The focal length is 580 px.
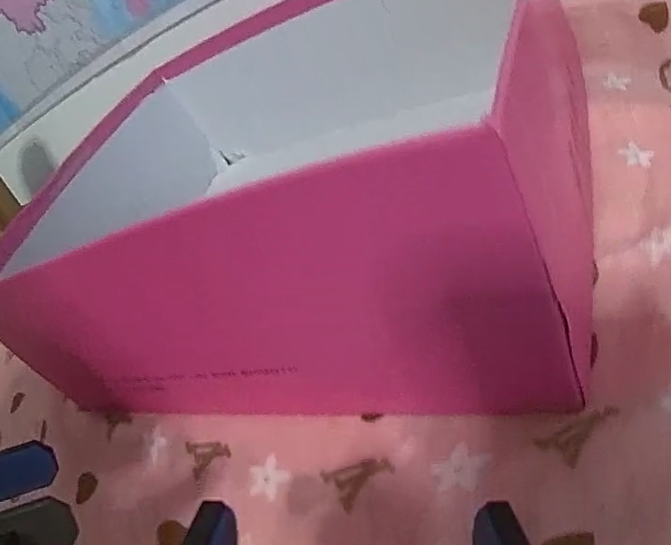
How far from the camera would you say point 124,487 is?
0.809 ft

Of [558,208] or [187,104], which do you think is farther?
[187,104]

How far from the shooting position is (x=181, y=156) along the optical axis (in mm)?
422

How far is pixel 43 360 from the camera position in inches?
10.78

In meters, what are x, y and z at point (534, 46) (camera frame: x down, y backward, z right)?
(-0.071, -0.159, 0.059)

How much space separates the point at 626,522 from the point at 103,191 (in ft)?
1.146

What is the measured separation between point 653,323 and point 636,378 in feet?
0.077

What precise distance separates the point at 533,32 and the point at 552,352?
0.100m

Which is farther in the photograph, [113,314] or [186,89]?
[186,89]

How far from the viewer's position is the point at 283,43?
0.365 metres

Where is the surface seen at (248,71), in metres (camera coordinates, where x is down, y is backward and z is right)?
(-0.144, -0.389, -0.061)

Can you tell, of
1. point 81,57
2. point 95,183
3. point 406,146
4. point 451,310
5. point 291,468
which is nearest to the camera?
point 406,146

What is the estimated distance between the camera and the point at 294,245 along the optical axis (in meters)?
0.151

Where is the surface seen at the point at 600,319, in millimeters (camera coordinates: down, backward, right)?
(14, -188, 93)

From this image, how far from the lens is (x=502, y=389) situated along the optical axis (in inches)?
6.76

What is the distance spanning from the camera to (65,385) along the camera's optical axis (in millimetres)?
292

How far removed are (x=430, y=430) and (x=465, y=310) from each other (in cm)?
6.0

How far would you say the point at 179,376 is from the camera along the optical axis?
0.234 metres

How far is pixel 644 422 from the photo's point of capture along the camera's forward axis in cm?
15.1

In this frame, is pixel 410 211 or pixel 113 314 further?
pixel 113 314

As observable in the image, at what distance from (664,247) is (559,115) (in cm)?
6.6

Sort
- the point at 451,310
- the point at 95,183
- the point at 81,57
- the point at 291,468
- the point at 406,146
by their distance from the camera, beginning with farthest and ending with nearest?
the point at 81,57
the point at 95,183
the point at 291,468
the point at 451,310
the point at 406,146

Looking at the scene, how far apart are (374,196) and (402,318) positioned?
0.144 ft
